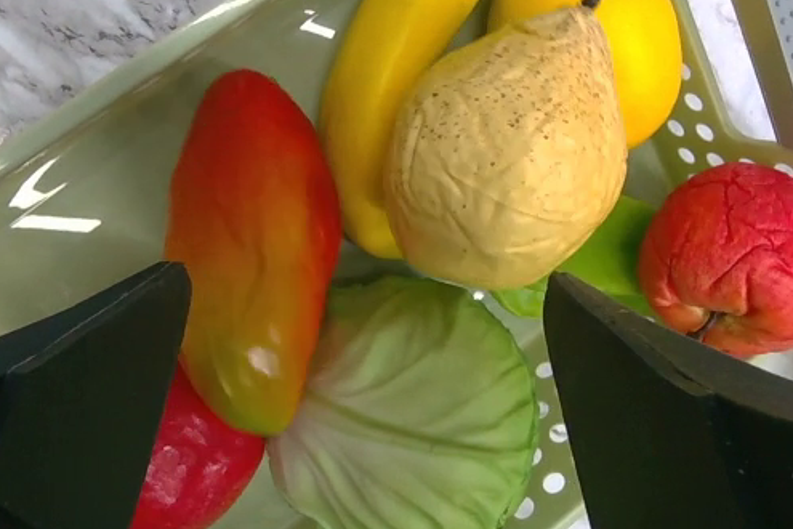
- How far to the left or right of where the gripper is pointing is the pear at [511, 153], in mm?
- 39 mm to the right.
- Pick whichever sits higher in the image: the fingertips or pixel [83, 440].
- The fingertips.
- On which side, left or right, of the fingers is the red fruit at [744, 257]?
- Right.
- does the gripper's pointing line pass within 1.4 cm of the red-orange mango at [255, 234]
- No.
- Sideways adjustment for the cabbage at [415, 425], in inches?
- 0.6 in to the right.
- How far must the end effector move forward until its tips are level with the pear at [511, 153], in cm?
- 3.5 cm.
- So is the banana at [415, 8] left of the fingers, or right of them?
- Right.
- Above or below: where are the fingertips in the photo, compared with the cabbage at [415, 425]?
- Above.
